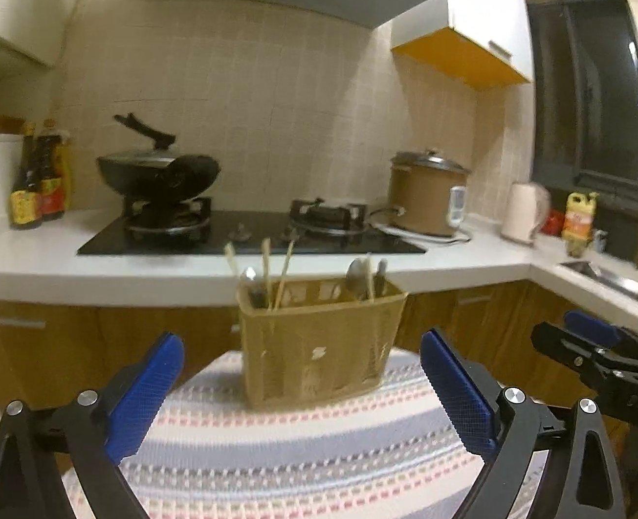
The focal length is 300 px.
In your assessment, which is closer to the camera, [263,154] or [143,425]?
[143,425]

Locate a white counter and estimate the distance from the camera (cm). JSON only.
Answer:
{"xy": [57, 263], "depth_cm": 34.6}

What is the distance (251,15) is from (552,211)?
1.518 m

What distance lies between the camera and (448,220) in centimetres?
84.4

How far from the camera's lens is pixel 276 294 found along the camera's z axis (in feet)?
1.104

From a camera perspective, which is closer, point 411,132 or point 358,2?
point 358,2

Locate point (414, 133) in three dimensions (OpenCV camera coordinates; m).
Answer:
(0.401, -0.513, 1.121)

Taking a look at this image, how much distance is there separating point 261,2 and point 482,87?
1.064 metres

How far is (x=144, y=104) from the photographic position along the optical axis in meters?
0.734

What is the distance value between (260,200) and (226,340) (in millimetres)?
622

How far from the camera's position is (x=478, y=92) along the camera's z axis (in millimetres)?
1157

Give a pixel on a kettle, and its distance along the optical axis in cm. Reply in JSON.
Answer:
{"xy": [521, 211], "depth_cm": 94.4}

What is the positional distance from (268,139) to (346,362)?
0.811 metres

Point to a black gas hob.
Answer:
(250, 230)

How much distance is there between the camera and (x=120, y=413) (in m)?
0.060

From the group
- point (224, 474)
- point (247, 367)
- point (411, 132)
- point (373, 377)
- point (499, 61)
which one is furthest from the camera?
point (411, 132)

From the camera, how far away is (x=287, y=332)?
289 mm

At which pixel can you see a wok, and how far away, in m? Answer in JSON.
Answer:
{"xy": [159, 170], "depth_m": 0.488}

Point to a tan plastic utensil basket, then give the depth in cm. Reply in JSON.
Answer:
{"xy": [319, 341], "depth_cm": 30.5}

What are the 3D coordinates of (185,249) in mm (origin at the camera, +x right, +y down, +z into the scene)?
(-230, -17, 485)

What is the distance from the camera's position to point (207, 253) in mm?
484

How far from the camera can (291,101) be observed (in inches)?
35.77

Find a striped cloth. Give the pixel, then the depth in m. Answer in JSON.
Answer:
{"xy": [283, 464], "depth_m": 0.254}
